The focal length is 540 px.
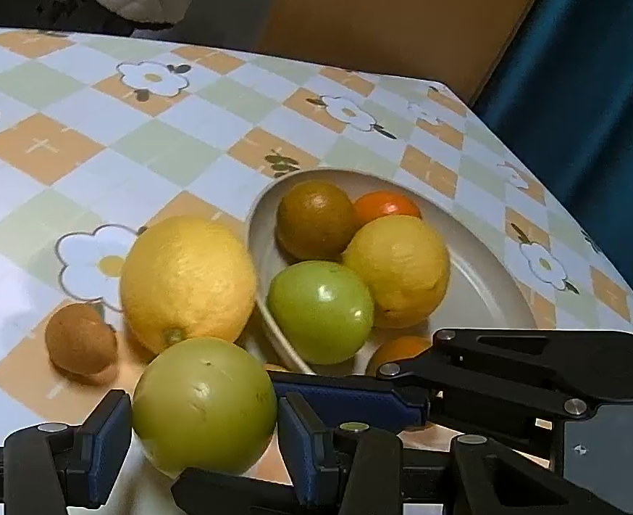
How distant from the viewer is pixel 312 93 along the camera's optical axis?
1.571ft

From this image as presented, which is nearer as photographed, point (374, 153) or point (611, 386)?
point (611, 386)

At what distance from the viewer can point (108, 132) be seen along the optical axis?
31.4cm

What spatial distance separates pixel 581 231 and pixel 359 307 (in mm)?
429

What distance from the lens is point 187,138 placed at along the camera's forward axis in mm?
345

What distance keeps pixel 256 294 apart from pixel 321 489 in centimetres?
11.8

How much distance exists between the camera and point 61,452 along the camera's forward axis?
0.099 meters

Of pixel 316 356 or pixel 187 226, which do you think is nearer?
pixel 187 226

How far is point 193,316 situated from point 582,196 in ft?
2.140

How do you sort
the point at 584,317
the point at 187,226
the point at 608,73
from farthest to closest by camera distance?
the point at 608,73 → the point at 584,317 → the point at 187,226

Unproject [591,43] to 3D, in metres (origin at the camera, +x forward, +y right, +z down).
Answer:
(0.619, 0.382, -0.279)

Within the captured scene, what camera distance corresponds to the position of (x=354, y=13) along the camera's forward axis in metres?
0.657

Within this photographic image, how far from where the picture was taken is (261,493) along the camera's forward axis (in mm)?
127

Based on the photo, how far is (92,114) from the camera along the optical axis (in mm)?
321

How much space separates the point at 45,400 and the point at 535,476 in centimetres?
17.4

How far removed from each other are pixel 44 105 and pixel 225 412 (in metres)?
0.263

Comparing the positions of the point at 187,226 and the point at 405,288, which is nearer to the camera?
the point at 187,226

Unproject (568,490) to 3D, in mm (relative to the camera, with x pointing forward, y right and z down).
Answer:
(75, 43, 36)

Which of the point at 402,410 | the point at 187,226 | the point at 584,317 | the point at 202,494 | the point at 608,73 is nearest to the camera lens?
the point at 202,494

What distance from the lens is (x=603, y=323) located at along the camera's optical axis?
0.429 m

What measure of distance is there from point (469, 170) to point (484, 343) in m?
0.364

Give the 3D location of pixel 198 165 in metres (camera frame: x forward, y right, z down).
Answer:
(0.330, -0.073, -0.058)

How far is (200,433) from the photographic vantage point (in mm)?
140
